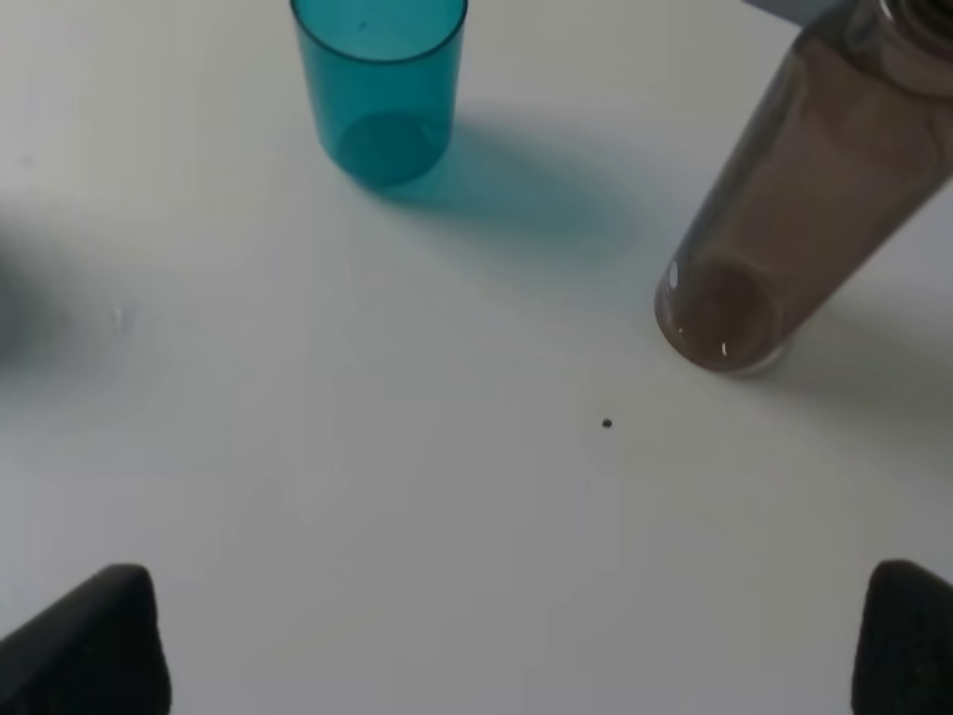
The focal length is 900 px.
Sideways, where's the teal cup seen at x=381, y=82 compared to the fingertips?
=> Left: 1.3in
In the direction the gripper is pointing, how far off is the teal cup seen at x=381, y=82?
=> 11.4in
